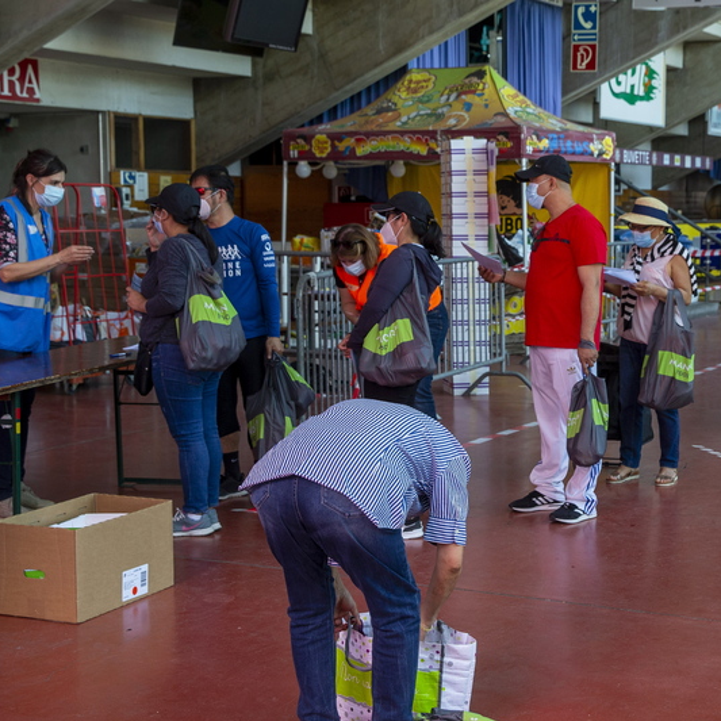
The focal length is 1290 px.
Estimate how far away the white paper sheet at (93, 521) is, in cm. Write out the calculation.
Edges: (51, 527), (126, 514)
Real size ≈ 30.5 cm
Apparent size = √((126 - 51)² + (527 - 514)²) = 76 px
Depth = focal length · real size / apparent size = 1290 · 30.5 / 76 = 517.7 cm
